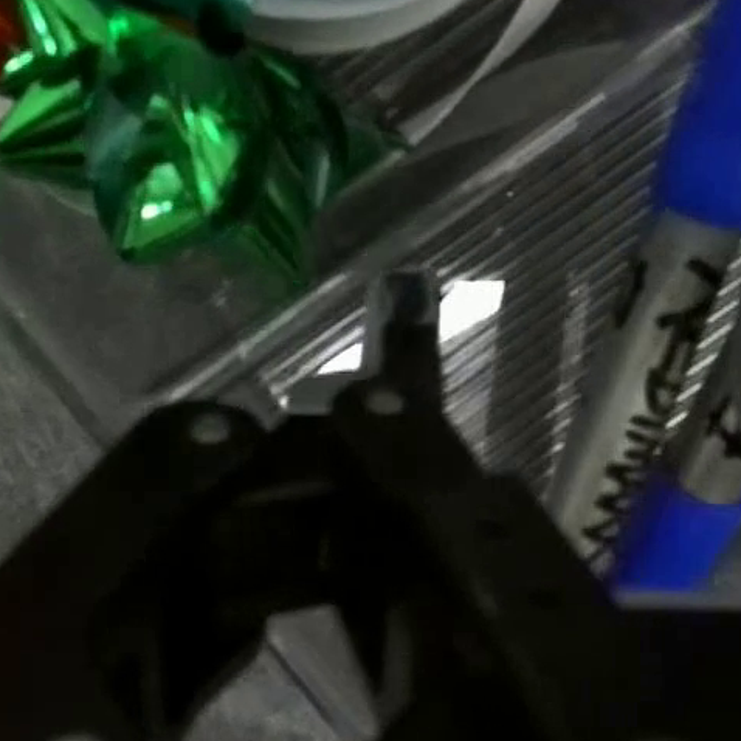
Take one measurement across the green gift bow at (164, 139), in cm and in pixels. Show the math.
True size ~ 5.1 cm
Opposite edges: (1, 73), (326, 205)
Size in the image = sqrt((326 - 1)**2 + (205 - 73)**2) = 351 px
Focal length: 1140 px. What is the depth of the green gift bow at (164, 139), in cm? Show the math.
Distance = focal length * true size / size in the image = 1140 * 5.1 / 351 = 16.6 cm
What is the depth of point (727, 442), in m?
0.183
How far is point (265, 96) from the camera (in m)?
0.164
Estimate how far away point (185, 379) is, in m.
0.217
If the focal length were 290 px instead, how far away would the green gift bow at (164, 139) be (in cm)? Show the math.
Distance = focal length * true size / size in the image = 290 * 5.1 / 351 = 4.2 cm
